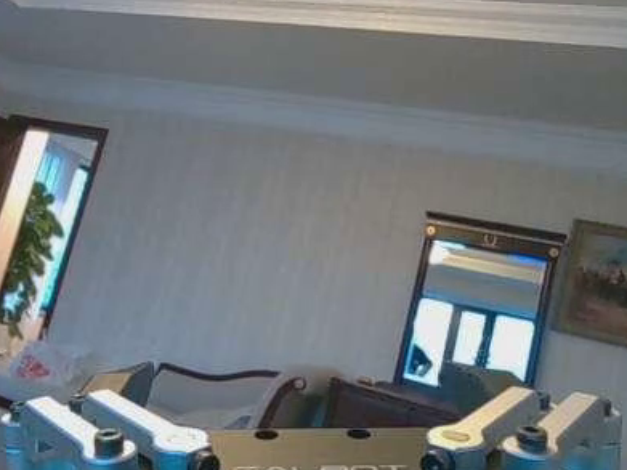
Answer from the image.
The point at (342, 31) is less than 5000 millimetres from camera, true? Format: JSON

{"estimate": true}

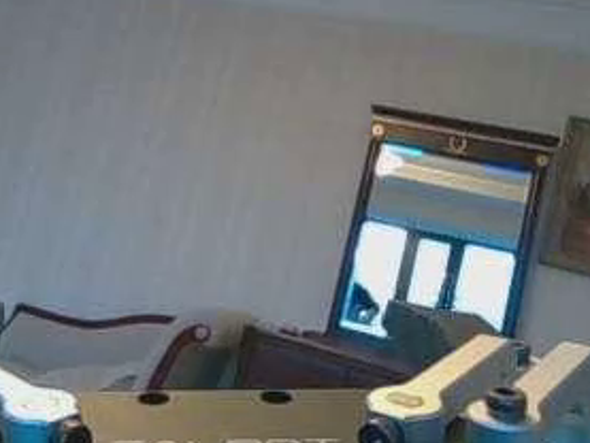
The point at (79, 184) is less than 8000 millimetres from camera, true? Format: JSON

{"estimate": true}

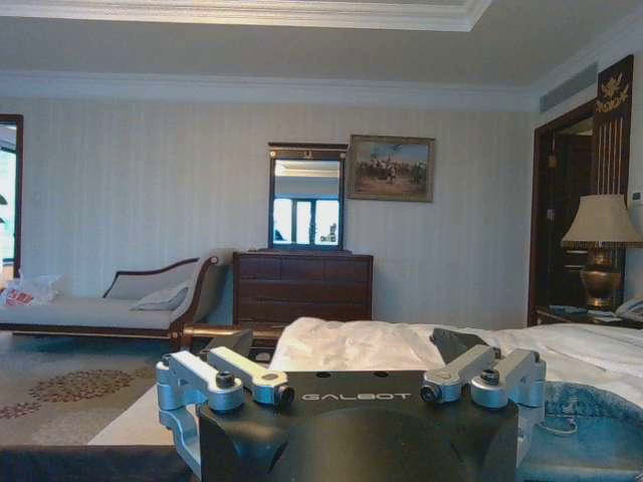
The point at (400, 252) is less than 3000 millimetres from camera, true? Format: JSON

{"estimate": false}

